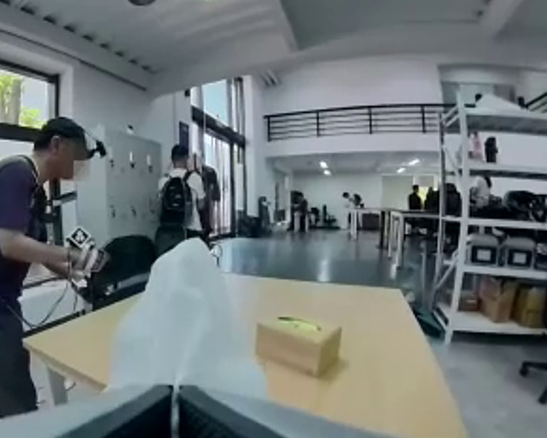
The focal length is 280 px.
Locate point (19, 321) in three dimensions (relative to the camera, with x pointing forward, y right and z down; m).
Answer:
(0.738, -0.921, 0.384)

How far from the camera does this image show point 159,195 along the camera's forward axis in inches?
108.33

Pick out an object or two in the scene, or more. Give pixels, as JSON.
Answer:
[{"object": "tissue", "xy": [180, 297]}]

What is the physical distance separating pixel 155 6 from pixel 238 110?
3.249m

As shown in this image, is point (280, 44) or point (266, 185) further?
point (266, 185)

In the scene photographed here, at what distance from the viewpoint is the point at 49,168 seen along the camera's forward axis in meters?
0.857

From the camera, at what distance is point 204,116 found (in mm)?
4540

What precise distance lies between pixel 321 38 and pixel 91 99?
232.6 cm

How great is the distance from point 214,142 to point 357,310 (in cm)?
435.4

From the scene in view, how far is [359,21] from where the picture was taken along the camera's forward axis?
2.494m

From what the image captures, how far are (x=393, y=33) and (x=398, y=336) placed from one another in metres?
2.863

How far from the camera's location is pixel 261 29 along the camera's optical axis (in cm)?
258.4

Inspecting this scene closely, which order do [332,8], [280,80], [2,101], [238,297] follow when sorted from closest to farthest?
[238,297] < [2,101] < [332,8] < [280,80]

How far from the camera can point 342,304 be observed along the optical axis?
102.8 centimetres

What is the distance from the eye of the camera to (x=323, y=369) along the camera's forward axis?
55.6 centimetres

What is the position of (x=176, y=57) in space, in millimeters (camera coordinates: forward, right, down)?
(2864, -975, -1832)

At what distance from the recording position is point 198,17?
2237 millimetres

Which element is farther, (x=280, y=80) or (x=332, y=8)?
(x=280, y=80)
